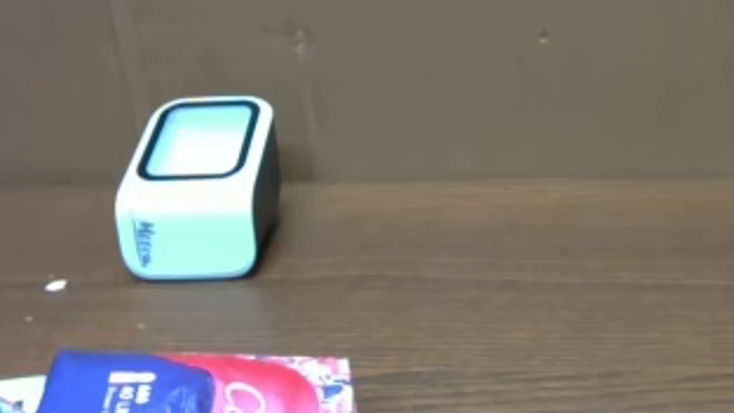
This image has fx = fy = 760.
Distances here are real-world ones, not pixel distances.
The point at x=59, y=238 and the point at x=444, y=252 are 293 mm apart.
The point at x=650, y=80 has a depth from the camera of 581 mm.
From where the picture was taken, the point at x=444, y=252 is about 530 mm away.
Between the point at x=36, y=24 and the point at x=219, y=127, the one lying at greater depth is the point at x=36, y=24.
The depth of the point at x=162, y=116 is 572 mm.
Straight-line distance, the point at x=193, y=266 to the point at x=219, y=127: 102 mm.
Seen from the camera, the point at x=59, y=238 lies at a depth of 609 mm.
The estimated depth of the point at x=193, y=266 from the camera is 521 mm.
